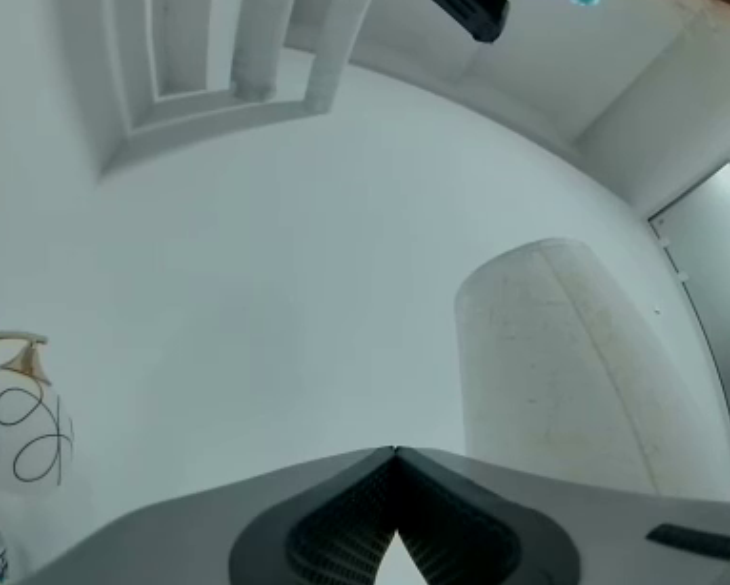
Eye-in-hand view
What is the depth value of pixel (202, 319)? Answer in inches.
18.9in
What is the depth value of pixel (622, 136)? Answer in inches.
85.2in
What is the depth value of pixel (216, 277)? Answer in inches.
20.7in
